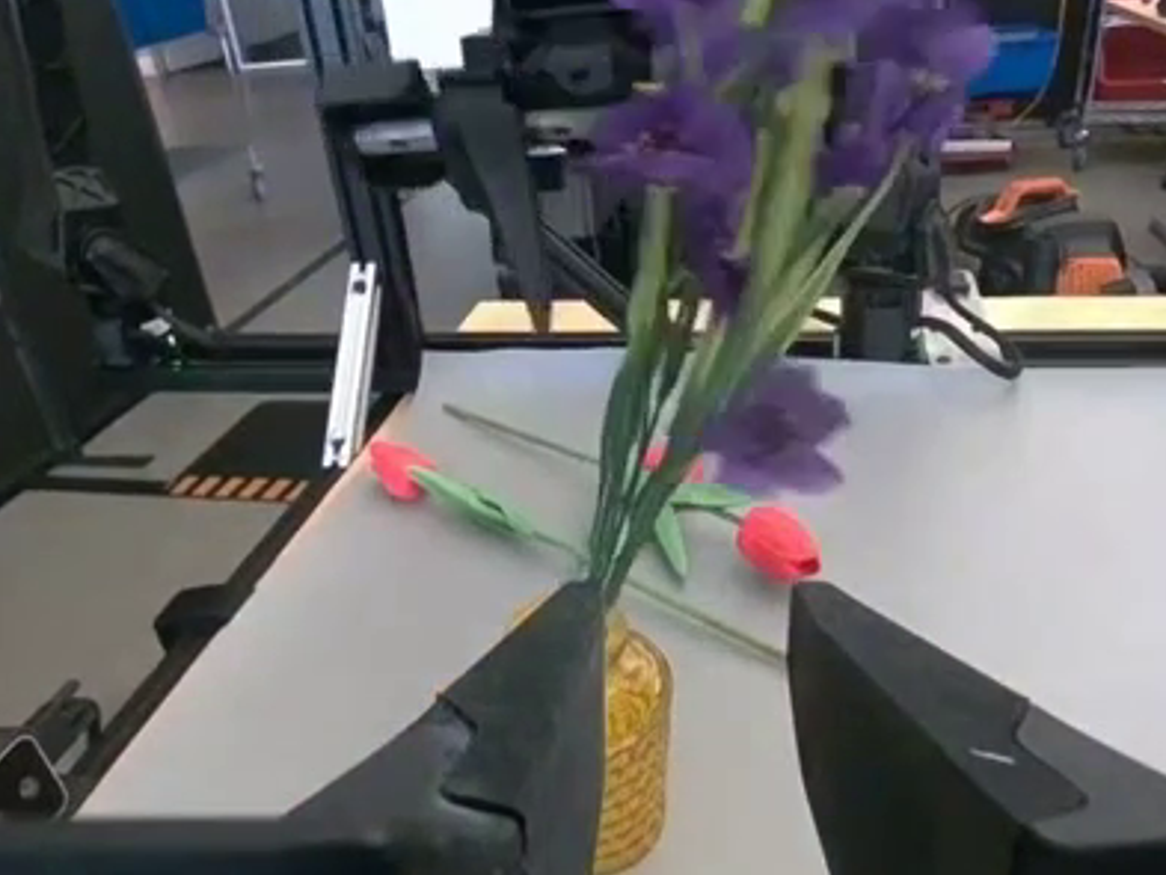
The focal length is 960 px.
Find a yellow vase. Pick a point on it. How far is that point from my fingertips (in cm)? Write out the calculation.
Where the fingertips would meet: at (705, 616), depth ~ 10.9 cm
Yellow vase: at (639, 686), depth ~ 34.2 cm
Ahead = object depth - fingertip depth = 34.2 - 10.9 = 23.3 cm
Right of the fingertips ~ -0.1 cm
Down from the fingertips ~ 6.5 cm
Straight-line distance = sqrt(ahead**2 + right**2 + down**2) = sqrt(23.3**2 + (-0.1)**2 + 6.5**2) = 24.2 cm
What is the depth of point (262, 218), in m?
3.932
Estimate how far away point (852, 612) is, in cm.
9.5
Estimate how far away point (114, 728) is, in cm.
45.2
